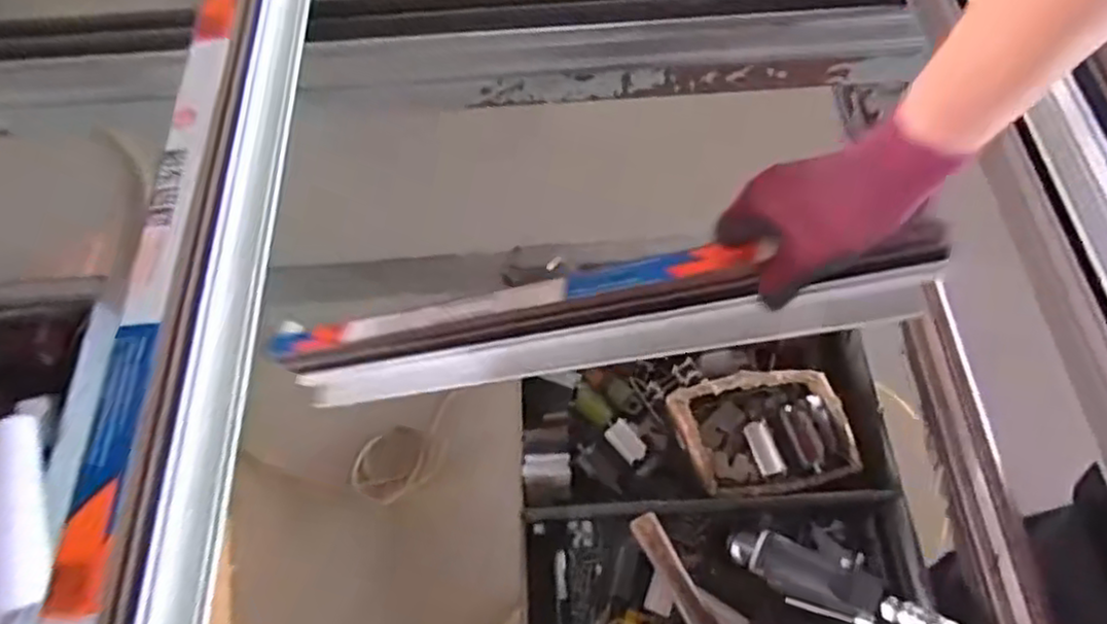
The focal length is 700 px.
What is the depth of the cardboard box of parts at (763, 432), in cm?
77.5
